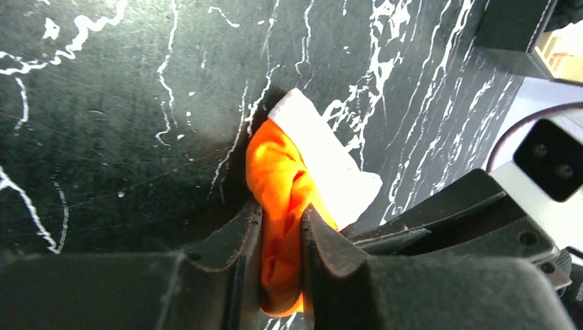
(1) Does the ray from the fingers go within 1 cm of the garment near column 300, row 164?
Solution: nope
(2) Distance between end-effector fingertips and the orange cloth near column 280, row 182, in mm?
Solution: 29
